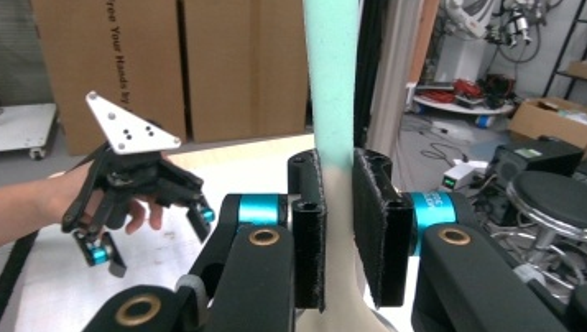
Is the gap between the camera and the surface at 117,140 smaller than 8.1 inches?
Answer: nope
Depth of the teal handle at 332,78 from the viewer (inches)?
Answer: 3.7 inches
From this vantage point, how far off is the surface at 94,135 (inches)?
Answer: 76.2 inches
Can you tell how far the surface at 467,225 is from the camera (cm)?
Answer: 7.3 centimeters
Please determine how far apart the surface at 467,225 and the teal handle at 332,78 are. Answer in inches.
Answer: 1.9 inches
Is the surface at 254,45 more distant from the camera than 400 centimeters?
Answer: nope
